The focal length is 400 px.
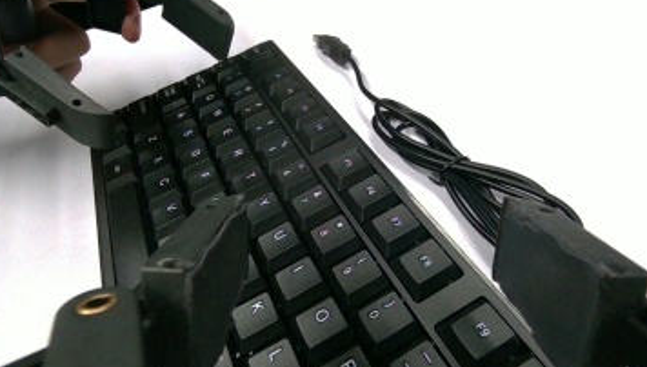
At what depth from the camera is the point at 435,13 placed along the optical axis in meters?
0.284

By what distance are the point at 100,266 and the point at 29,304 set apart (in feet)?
0.143

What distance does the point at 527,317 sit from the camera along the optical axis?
81mm

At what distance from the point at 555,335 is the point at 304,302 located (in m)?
0.083

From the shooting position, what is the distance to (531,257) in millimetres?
79

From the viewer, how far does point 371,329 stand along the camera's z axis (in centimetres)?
12.3

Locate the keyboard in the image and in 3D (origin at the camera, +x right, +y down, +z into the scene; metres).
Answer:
(311, 218), at (-0.005, 0.014, 0.158)

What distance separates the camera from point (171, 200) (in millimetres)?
183

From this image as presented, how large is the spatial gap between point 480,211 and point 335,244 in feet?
0.205

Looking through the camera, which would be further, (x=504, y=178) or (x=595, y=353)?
(x=504, y=178)

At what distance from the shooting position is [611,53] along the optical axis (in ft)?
0.726

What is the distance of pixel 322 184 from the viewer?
0.561 ft

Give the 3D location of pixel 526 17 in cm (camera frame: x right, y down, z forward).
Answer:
(13.4, -11.0, 26.0)

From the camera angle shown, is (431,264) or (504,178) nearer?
(431,264)

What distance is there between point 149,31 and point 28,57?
21.7 cm

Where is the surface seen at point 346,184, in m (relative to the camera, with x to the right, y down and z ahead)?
(0.010, 0.000, 0.167)

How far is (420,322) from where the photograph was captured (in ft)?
0.408
